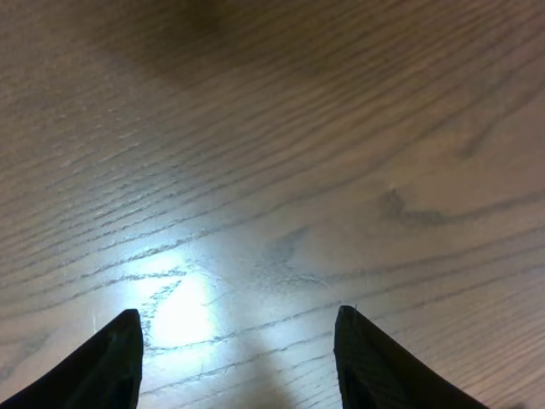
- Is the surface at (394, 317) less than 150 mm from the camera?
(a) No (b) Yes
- (a) No
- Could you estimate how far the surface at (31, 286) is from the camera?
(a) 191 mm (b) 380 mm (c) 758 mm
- (a) 191 mm
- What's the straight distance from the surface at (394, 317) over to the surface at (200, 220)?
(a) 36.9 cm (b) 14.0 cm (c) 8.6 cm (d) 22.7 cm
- (b) 14.0 cm
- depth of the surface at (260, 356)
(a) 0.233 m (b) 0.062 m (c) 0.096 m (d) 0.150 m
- (a) 0.233 m
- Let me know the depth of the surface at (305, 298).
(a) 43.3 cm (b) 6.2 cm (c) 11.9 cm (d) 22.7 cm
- (d) 22.7 cm
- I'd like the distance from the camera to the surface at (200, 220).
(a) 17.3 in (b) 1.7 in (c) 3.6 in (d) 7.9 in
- (d) 7.9 in
